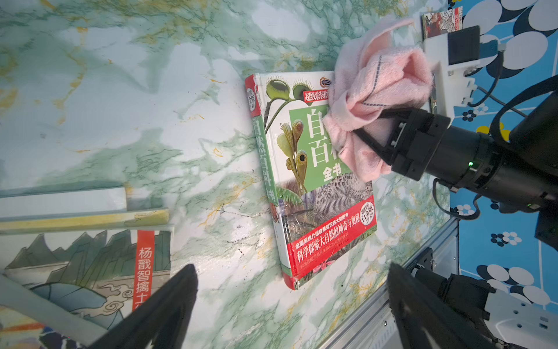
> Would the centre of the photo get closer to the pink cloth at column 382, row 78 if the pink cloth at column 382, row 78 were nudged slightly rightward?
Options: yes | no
no
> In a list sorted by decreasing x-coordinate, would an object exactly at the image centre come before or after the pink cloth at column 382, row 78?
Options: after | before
after
